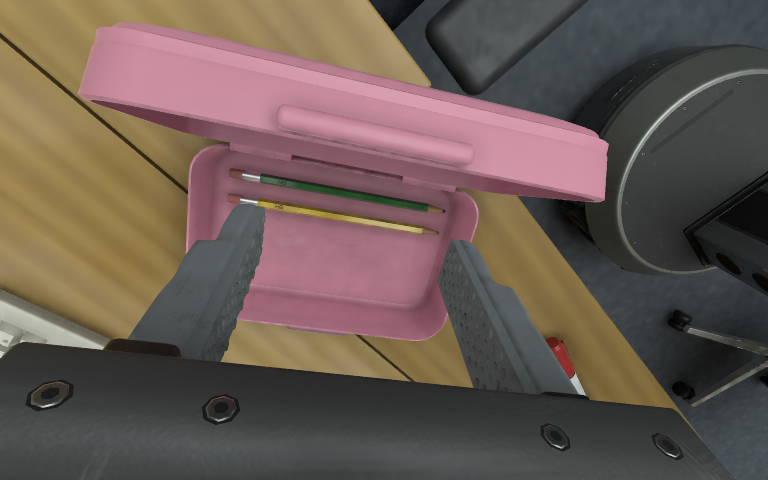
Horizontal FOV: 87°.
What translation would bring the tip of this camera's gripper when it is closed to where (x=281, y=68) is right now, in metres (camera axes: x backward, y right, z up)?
(0.016, -0.024, 0.060)

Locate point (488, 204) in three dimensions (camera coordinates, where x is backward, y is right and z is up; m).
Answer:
(-0.350, 0.091, 0.031)

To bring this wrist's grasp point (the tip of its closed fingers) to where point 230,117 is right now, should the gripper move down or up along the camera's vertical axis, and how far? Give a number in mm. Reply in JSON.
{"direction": "up", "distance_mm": 43}

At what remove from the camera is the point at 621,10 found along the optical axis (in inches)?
38.40

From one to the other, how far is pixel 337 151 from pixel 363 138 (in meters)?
0.14

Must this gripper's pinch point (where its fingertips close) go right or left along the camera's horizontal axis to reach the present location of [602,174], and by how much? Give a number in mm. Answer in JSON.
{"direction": "right", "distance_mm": 98}

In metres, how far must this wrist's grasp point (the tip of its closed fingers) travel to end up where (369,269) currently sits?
0.21

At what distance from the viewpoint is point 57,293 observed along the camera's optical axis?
0.35 metres

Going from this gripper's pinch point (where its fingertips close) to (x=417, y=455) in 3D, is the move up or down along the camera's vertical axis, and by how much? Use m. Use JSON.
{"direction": "down", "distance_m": 0.027}

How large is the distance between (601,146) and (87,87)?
18.6 cm

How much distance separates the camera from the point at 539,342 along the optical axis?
10.6cm

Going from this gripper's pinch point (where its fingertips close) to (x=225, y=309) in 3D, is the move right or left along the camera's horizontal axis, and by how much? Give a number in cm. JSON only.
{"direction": "left", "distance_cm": 2.7}

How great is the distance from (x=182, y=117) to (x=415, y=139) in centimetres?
16.7

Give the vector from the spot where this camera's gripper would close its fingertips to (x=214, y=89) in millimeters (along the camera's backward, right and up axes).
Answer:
(20, -46, 52)

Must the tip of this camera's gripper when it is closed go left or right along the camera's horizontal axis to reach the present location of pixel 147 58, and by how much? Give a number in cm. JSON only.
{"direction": "left", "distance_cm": 6.5}

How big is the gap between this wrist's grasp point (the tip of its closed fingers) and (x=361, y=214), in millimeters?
187

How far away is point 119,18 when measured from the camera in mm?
268

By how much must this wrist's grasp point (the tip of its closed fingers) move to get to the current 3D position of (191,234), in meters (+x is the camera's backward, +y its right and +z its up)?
(-0.140, -0.129, 0.006)

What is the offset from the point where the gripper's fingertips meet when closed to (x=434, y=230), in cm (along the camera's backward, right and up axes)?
(-19.3, 5.3, 1.1)

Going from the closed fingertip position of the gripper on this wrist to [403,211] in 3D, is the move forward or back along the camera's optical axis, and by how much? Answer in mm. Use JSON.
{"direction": "forward", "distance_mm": 188}
